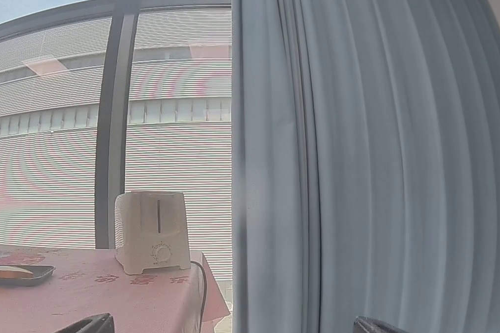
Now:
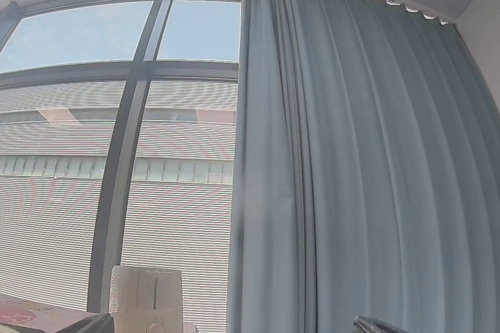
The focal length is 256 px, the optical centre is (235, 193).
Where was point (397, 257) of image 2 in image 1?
[401, 185]
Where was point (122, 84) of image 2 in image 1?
[108, 21]
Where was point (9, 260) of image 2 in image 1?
[15, 216]
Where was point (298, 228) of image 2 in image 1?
[300, 155]
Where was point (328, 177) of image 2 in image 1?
[329, 103]
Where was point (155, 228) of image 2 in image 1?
[156, 171]
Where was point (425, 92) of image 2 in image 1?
[430, 19]
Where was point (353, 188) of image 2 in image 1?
[355, 115]
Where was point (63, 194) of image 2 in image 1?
[60, 147]
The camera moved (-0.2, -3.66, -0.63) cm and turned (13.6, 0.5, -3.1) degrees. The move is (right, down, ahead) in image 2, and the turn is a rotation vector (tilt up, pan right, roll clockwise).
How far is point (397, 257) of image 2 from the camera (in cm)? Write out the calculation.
Match in image 1: (401, 185)
Lens distortion: too large to triangulate
Estimated depth ≈ 94.2 cm
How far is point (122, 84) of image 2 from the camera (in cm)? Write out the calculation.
Match in image 1: (108, 21)
Lens distortion: too large to triangulate
Estimated depth ≈ 131.4 cm
